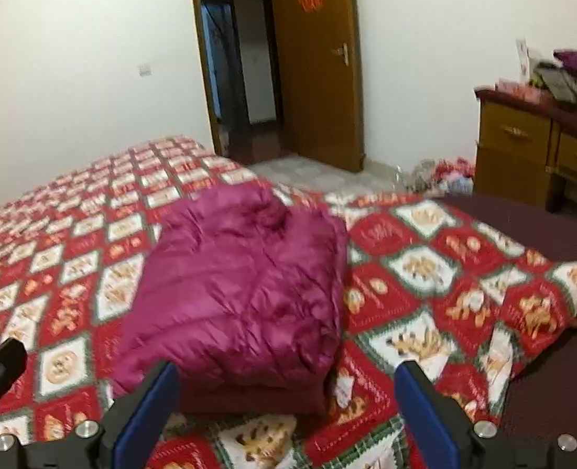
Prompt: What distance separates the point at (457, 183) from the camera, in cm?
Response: 127.2

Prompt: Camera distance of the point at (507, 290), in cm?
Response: 24.8

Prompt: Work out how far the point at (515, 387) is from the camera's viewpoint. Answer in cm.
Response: 17.8

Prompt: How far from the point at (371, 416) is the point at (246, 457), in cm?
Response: 9.3

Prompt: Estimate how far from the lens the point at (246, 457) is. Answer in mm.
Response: 184

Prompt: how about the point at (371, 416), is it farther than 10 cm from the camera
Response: yep

